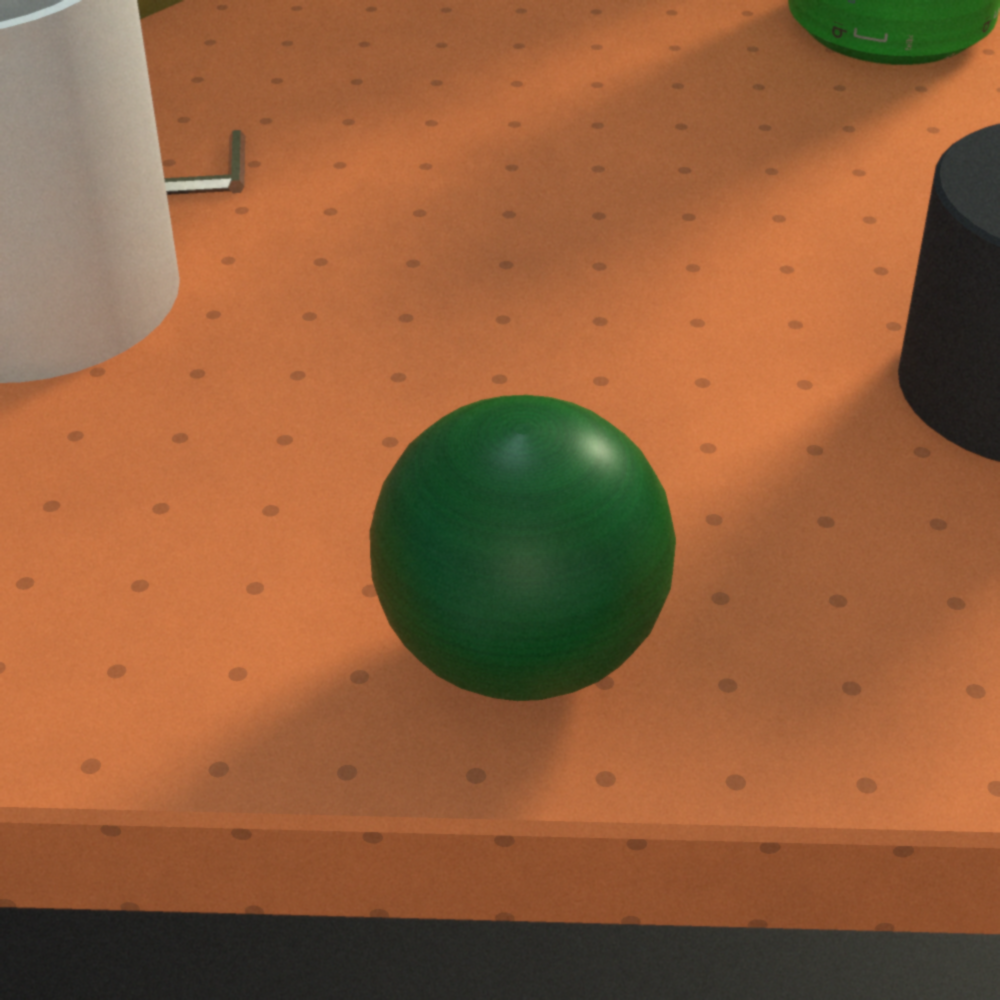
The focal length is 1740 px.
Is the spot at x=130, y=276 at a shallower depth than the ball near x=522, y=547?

no

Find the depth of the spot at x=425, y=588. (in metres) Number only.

0.301

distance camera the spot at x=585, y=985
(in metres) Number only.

1.202

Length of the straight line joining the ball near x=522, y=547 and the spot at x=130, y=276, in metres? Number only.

0.157

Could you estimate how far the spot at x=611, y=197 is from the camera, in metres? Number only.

0.467

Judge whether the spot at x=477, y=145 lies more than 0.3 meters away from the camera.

yes

